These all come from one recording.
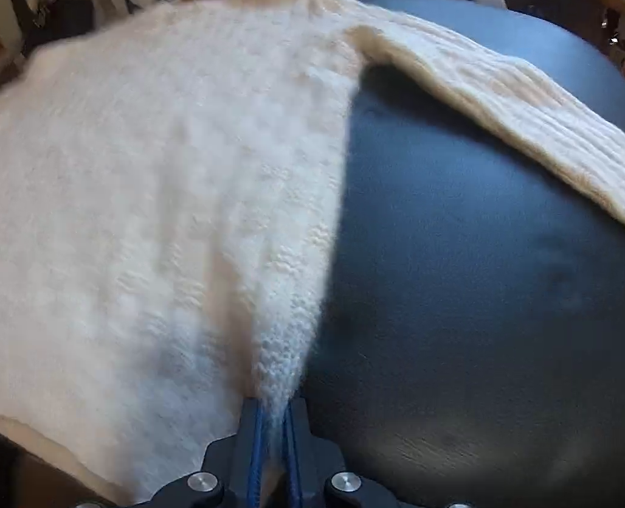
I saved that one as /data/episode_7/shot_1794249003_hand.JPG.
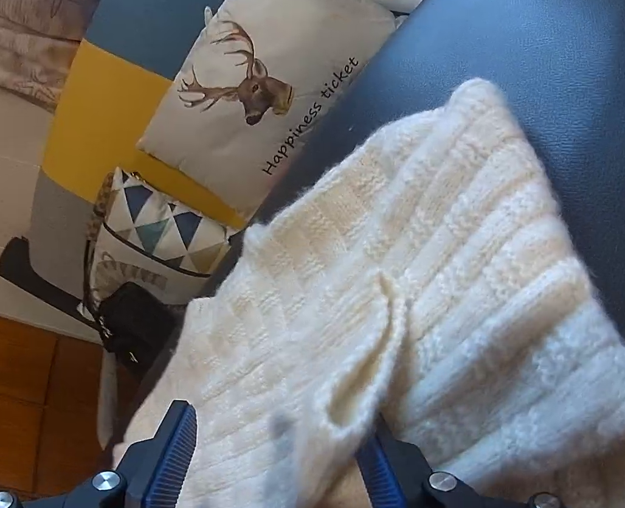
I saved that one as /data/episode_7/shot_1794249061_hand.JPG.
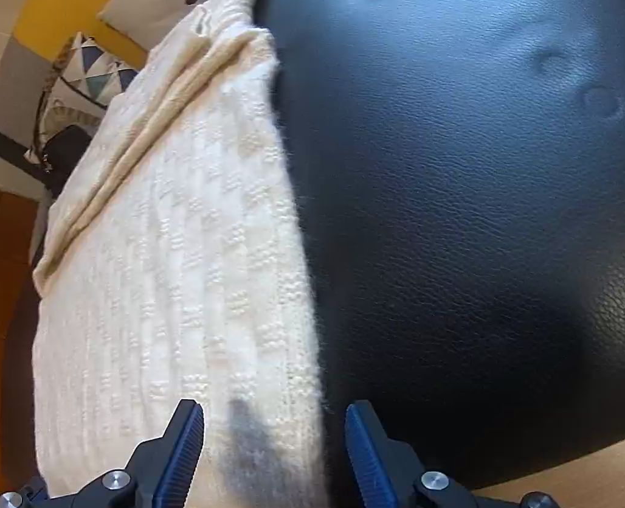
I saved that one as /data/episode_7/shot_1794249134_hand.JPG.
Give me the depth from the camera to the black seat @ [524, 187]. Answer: About 10.4 centimeters.
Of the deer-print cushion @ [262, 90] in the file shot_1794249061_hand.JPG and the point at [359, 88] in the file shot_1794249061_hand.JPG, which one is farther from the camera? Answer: Looks like the deer-print cushion @ [262, 90] in the file shot_1794249061_hand.JPG.
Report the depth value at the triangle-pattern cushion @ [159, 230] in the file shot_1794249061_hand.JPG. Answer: Its depth is about 76.8 centimeters.
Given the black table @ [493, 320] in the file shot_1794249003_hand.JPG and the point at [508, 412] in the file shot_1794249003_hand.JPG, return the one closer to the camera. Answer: The point at [508, 412] in the file shot_1794249003_hand.JPG.
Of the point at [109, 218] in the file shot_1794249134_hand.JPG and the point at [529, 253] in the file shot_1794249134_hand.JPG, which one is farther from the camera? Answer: The point at [109, 218] in the file shot_1794249134_hand.JPG, I'd say.
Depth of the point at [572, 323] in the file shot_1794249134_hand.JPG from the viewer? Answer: Its depth is about 8.4 centimeters.
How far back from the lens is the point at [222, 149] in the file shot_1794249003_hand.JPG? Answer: It's 20.4 centimeters away.
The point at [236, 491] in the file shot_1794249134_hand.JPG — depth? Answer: 13.3 centimeters, roughly.
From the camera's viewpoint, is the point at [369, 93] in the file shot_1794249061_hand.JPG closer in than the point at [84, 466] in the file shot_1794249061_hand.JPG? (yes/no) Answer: Yes.
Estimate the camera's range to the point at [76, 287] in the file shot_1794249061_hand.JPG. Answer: Depth: 97.9 centimeters.
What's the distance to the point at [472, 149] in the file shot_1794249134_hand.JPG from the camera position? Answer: I'd say 11.9 centimeters.
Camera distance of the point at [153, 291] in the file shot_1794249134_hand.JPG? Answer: Approximately 21.5 centimeters.
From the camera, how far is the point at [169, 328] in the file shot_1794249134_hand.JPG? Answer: 19.1 centimeters from the camera.
